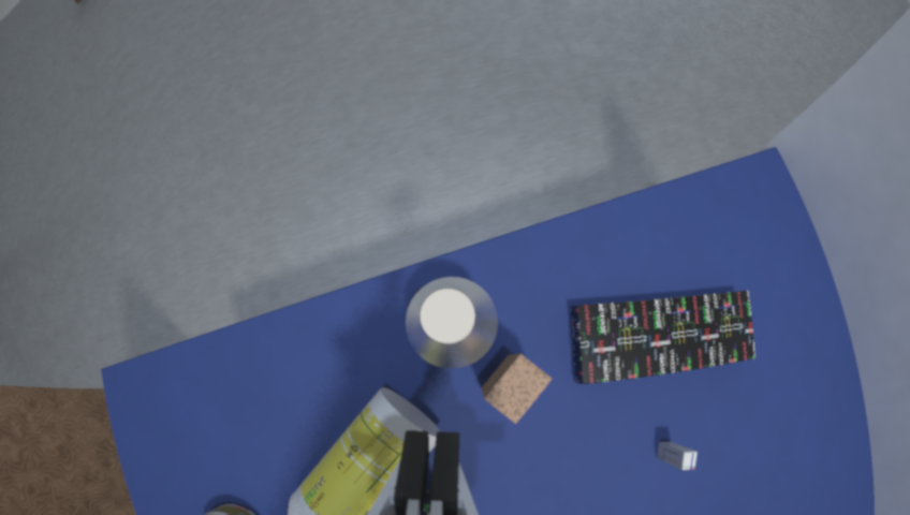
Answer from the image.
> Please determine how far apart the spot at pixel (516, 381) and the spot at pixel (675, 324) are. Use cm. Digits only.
17
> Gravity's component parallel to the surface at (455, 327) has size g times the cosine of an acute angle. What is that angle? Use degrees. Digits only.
90
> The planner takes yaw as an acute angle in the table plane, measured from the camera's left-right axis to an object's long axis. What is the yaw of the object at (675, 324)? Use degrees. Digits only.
2
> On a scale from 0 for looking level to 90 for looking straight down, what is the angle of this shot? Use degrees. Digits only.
76
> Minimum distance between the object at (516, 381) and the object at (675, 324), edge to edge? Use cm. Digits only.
4
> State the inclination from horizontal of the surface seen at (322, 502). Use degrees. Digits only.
11
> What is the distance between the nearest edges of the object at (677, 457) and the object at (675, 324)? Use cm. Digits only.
7
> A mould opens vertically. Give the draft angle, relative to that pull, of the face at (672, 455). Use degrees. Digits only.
0
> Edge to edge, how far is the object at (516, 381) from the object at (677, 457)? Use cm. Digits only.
14
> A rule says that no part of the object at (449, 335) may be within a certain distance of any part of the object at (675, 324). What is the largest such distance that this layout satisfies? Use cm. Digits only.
7
